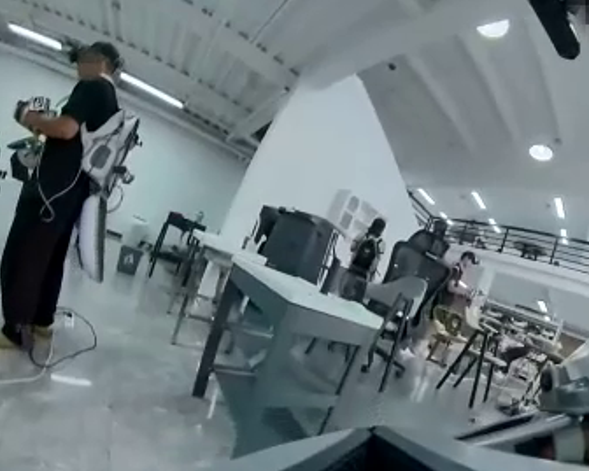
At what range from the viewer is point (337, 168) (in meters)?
3.85

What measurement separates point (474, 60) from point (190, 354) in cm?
666.6

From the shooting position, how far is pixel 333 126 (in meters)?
3.72

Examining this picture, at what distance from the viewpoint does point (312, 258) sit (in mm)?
2499

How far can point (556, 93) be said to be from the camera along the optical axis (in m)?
3.53

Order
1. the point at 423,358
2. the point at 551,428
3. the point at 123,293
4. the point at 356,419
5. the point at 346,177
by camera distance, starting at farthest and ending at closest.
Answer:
1. the point at 346,177
2. the point at 423,358
3. the point at 123,293
4. the point at 356,419
5. the point at 551,428

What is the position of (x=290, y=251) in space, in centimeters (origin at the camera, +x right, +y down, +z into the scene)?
(-4.3, 14.4, 251.9)

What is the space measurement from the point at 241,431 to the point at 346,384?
41.0cm

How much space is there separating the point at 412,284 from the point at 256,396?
125.9cm

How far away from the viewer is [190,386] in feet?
4.36

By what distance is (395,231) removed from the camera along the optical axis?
461.3 centimetres

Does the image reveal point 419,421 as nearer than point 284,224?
Yes

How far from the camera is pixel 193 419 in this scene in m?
1.05

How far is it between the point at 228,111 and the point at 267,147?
6.732 ft

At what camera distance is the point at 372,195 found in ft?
14.07

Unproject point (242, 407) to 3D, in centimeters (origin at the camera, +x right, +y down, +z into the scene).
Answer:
(-26.3, 73.4, 102.6)

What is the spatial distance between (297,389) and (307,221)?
1.81 m

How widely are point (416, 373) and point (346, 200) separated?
8.521 ft

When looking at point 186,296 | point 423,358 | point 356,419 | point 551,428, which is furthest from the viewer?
point 423,358

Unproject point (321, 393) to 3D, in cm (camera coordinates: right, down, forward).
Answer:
(7.7, 56.5, 84.3)

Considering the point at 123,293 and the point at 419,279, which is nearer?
the point at 419,279

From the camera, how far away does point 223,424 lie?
107.9 cm

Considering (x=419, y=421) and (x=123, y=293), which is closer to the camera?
(x=419, y=421)
